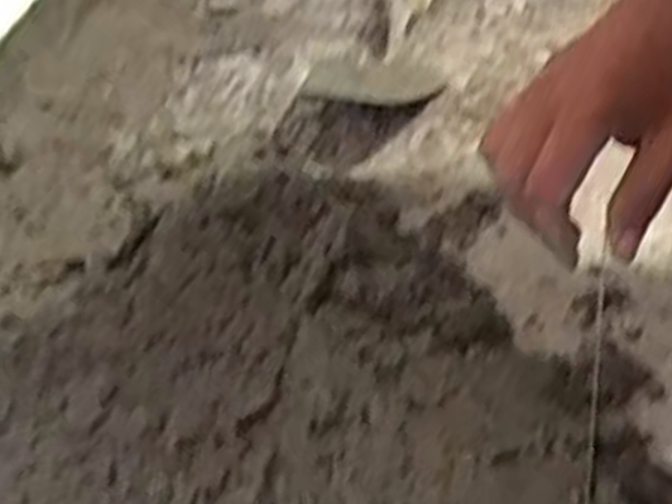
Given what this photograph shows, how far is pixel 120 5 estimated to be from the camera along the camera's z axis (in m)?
0.887

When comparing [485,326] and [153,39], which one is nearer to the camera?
[485,326]

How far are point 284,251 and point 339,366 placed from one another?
84 mm

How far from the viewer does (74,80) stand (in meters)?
0.811

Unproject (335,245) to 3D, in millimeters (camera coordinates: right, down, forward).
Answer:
(0, -3, 567)

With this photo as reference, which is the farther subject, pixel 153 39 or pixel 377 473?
pixel 153 39

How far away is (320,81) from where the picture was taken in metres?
0.802

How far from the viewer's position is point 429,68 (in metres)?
0.815

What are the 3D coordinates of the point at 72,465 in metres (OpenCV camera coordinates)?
(-0.110, 0.091, 0.479)

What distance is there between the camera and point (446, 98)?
0.783 m

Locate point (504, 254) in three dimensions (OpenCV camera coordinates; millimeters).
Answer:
(99, 1, 643)

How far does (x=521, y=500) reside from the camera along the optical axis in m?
0.448

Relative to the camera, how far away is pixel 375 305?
546 mm

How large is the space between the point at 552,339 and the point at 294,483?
0.189 m

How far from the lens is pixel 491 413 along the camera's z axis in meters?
0.487

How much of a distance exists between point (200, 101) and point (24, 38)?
127 millimetres

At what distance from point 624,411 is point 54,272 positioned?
304 mm

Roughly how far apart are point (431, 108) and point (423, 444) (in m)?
0.355

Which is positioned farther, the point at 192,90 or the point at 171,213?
the point at 192,90

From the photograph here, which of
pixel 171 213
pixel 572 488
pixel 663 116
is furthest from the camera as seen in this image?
pixel 171 213

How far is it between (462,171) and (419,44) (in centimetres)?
15.4

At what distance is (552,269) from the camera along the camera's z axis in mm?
634

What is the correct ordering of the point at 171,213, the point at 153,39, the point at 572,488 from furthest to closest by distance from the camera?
the point at 153,39 > the point at 171,213 > the point at 572,488
